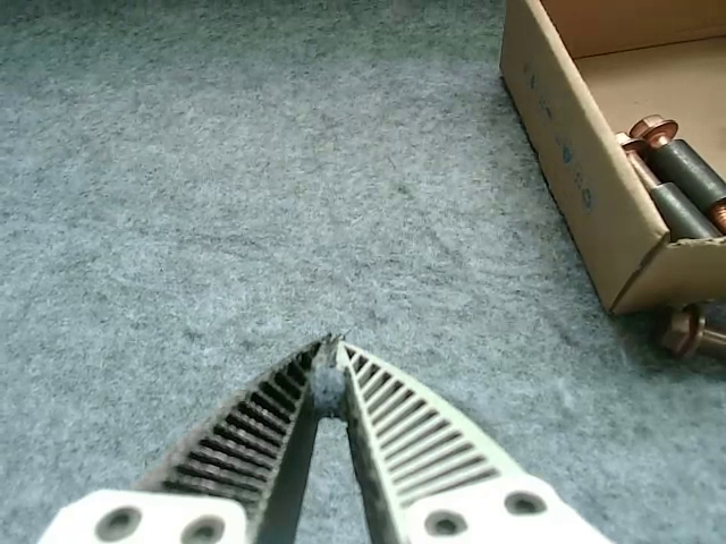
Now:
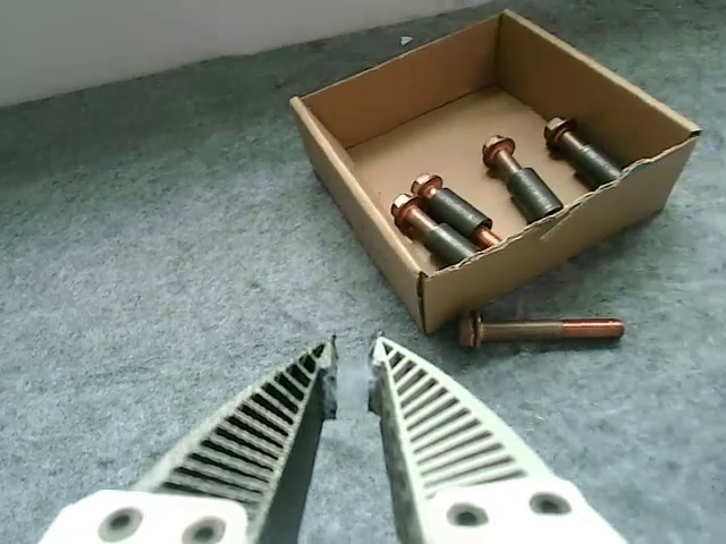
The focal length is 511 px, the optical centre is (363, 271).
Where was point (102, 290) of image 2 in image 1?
[229, 145]
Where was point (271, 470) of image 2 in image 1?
on the gripper
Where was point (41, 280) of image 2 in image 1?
[166, 115]
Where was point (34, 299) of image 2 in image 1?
[155, 133]
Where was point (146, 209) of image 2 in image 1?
[295, 69]
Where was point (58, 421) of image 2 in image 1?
[153, 271]
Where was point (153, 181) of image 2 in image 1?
[309, 42]
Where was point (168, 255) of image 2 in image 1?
[309, 127]
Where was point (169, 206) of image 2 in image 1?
[322, 74]
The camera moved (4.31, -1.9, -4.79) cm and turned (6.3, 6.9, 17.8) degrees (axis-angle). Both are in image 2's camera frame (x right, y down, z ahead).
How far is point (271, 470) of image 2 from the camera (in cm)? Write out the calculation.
Match in image 1: it moves with the camera, so can't triangulate
Depth by eye ≈ 8.9 cm
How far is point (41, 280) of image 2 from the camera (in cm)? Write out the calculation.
Match in image 1: (166, 115)
Lens distortion: small
With the camera's turn undone = (166, 115) rotated by (-6.3, -6.9, -17.8) degrees = (65, 246)
Shift in y = 246 - 280 = -34 px
Pixels from centre = 246 - 271 = -25 px
Depth = (focal length · move down - pixels from centre · move ahead) / shift = (511 · (-1.9) - (-25) · (-4.79)) / (-34) = (-970.9 - 119.75) / (-34) = -1090.65 / (-34) = 32.1 cm
